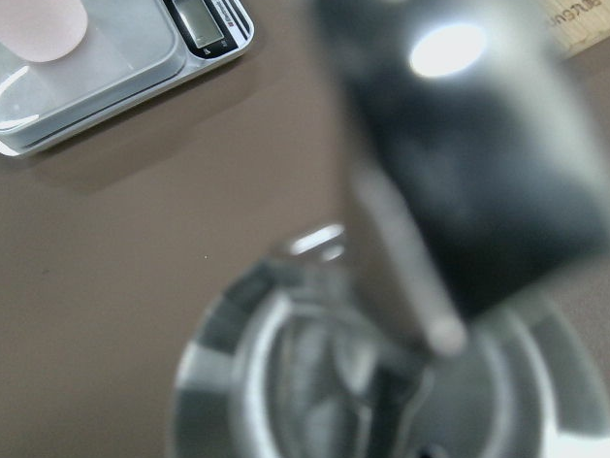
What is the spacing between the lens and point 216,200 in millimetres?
310

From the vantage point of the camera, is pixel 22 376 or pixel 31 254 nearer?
pixel 22 376

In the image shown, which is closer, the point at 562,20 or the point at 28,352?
the point at 28,352

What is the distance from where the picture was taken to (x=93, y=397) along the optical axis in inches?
10.72

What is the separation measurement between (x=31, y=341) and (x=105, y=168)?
0.413ft

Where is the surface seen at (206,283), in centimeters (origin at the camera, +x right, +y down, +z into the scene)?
(-6.4, 3.5, 29.0)

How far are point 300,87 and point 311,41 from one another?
0.044 metres

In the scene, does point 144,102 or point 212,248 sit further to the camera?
point 144,102

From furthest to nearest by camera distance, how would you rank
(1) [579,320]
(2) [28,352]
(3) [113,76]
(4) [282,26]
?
(4) [282,26], (3) [113,76], (2) [28,352], (1) [579,320]

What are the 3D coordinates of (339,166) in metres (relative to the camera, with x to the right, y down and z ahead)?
(0.024, -0.043, 0.310)

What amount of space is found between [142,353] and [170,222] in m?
0.087

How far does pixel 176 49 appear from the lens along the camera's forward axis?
31.3 centimetres

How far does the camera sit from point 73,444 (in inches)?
10.40

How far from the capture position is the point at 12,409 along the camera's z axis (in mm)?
274

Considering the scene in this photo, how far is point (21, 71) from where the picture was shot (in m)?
0.315

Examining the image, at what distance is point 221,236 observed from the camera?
301 millimetres

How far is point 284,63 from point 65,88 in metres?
0.156

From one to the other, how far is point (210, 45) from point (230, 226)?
13.8 centimetres

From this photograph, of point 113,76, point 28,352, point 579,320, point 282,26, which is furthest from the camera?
point 282,26

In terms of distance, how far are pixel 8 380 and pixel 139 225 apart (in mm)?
124

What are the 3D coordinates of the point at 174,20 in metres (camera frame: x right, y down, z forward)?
(-0.099, -0.158, 0.341)

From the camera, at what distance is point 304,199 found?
30.5cm

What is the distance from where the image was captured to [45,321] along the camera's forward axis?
0.291 metres
